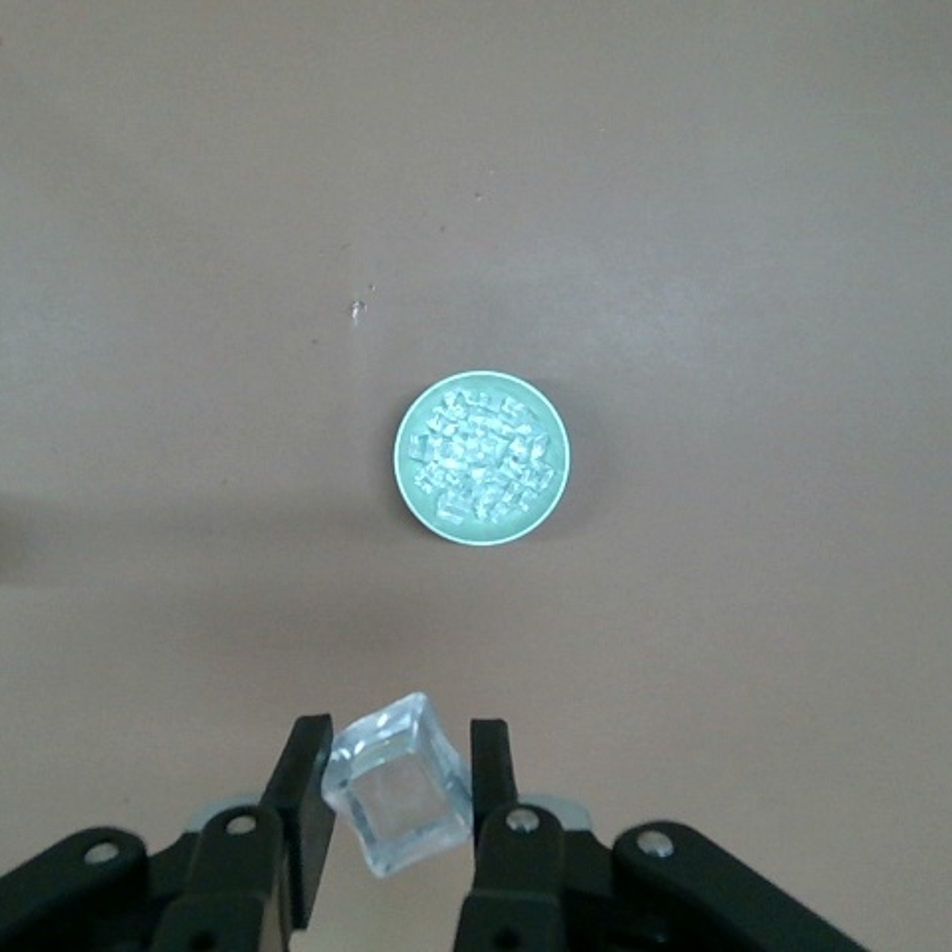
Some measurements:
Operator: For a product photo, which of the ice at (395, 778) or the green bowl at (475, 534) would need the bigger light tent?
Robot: the green bowl
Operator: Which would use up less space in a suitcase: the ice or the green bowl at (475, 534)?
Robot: the ice
